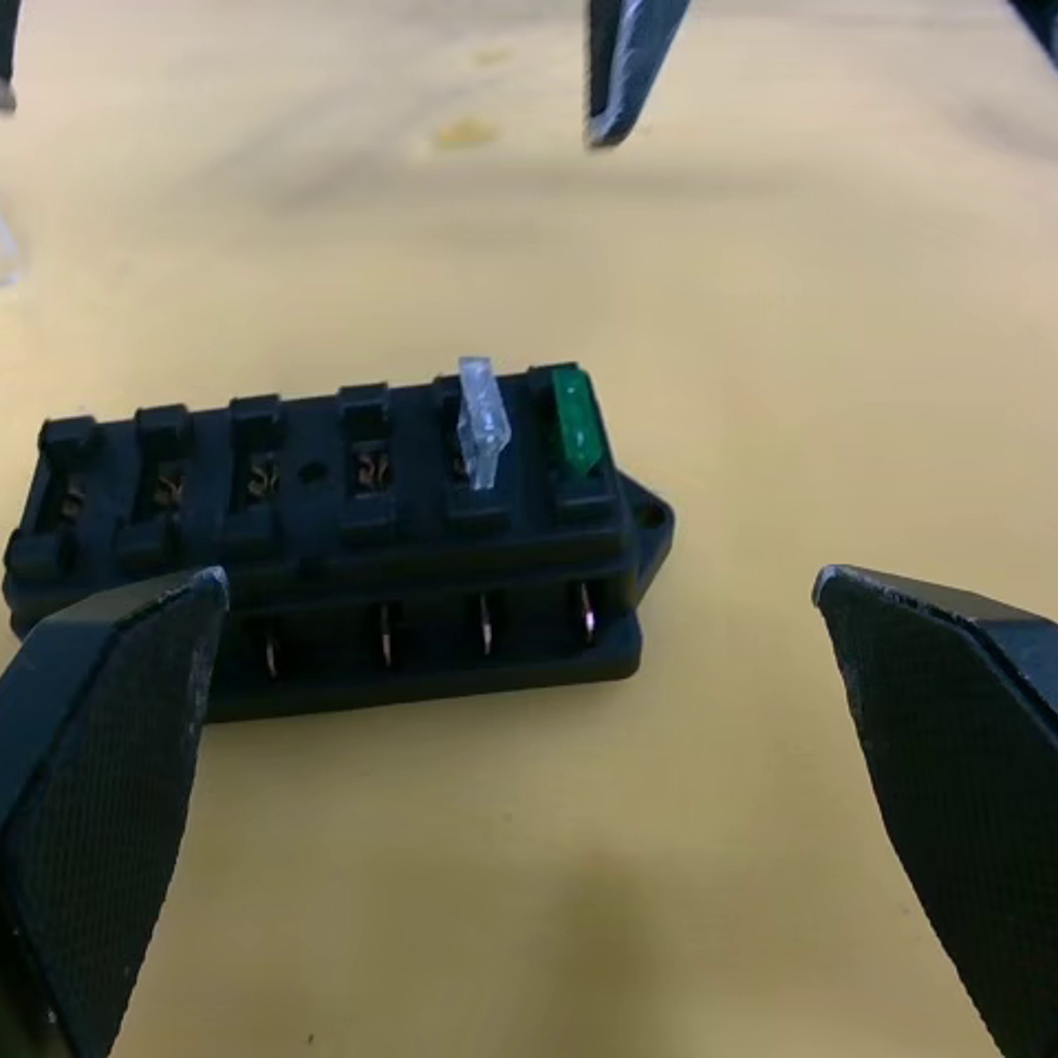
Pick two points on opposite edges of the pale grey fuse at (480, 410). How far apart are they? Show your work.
True size: about 2.0 cm
Edges: (470, 359), (495, 486)
Size in pixels = sqrt((495 - 470)^2 + (486 - 359)^2) = 129 px
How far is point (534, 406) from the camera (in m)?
0.135
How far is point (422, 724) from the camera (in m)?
0.134
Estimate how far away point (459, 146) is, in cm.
23.6
